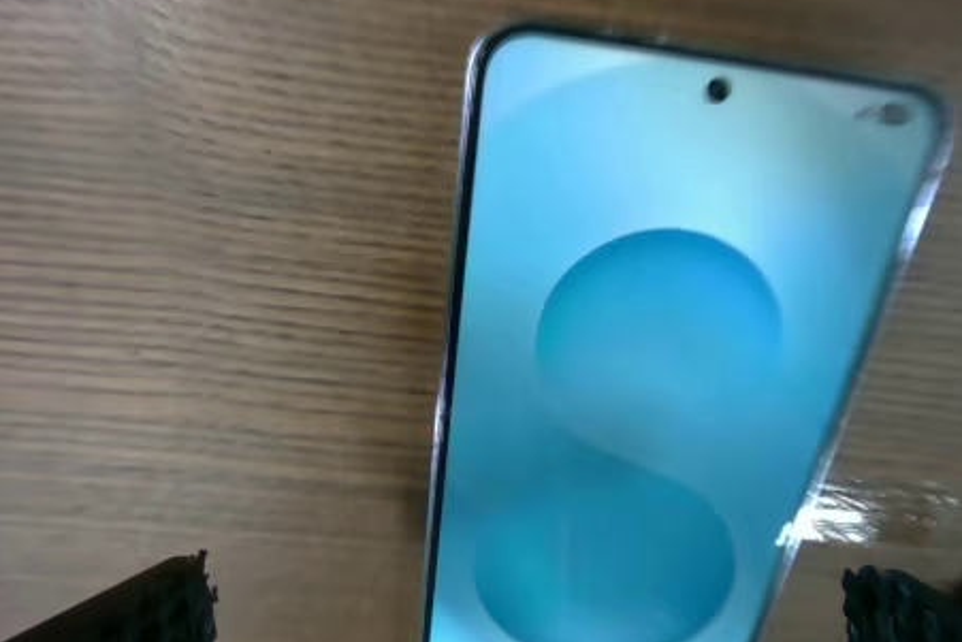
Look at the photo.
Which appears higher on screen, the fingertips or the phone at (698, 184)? the phone at (698, 184)
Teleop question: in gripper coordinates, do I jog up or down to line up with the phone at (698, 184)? up
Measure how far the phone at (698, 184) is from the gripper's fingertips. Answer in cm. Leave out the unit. 6.5
